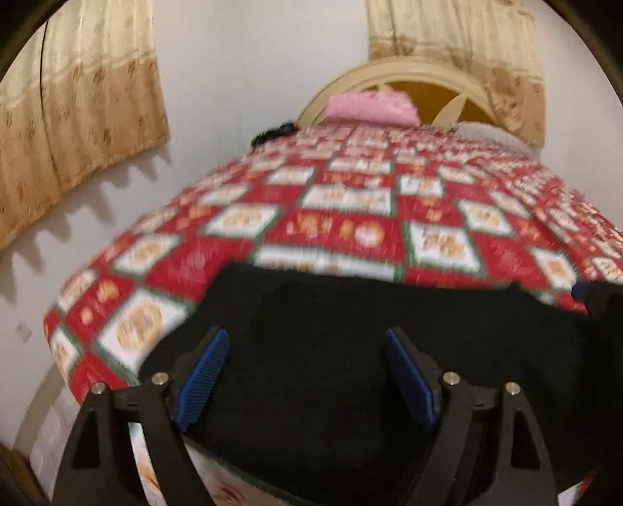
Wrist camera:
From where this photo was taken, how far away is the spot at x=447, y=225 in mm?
257
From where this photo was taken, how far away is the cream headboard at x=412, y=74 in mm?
1128
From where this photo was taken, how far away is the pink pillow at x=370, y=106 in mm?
1118
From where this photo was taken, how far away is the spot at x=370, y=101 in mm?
1125
